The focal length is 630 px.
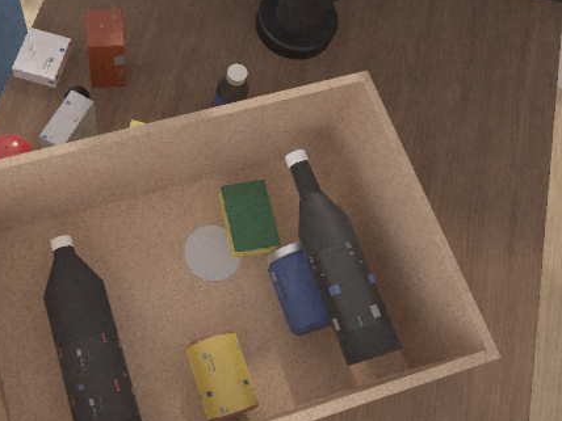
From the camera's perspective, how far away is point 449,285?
2.680 ft

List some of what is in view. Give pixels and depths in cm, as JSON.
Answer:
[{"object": "sponge", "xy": [248, 218], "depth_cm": 96.2}, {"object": "box", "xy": [42, 57], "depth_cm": 99.5}, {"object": "jar", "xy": [297, 290], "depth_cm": 90.1}, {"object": "coaster", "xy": [210, 253], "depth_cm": 96.7}]

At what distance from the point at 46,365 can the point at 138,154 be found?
33.2 centimetres

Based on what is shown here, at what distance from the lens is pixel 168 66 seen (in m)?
1.072

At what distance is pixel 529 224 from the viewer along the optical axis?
111.7 cm

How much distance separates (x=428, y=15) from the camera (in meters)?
1.229

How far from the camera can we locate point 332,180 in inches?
41.34

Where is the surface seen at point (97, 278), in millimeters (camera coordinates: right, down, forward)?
(-256, 96, 850)

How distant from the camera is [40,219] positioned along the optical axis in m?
0.916

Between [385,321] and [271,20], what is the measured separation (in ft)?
1.859

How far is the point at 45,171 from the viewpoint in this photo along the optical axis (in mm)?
771

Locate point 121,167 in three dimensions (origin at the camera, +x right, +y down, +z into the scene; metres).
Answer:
(-0.221, -0.061, 0.848)

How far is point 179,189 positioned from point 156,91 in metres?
0.185

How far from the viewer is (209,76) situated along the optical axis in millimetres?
1083

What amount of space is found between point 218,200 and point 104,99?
26.1 centimetres
